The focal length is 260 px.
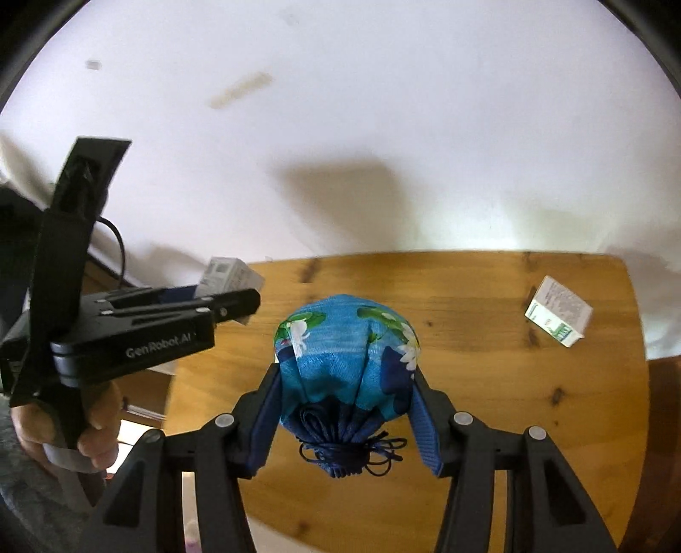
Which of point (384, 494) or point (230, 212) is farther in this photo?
point (230, 212)

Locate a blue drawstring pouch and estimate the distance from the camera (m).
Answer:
(347, 370), 0.097 m

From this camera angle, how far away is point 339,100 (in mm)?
167

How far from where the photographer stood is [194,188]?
0.275 metres

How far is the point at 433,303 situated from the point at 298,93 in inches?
9.13

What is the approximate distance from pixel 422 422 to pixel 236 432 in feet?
0.204

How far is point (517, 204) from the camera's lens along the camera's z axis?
0.210 m

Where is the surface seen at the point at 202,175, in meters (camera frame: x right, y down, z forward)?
(-0.150, -0.144, 0.257)

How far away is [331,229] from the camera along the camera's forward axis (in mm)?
311

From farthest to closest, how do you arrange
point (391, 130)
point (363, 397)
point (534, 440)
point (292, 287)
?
point (292, 287)
point (391, 130)
point (363, 397)
point (534, 440)

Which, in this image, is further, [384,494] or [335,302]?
[384,494]

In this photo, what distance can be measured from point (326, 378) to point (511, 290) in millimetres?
229

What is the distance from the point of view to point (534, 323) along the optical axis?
0.207m

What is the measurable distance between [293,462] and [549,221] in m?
0.370

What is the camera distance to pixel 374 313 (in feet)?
0.358

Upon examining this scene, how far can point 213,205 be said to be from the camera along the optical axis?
0.301m

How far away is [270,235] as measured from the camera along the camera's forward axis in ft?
1.118

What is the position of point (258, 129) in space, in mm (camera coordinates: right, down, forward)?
(-68, -156, 201)
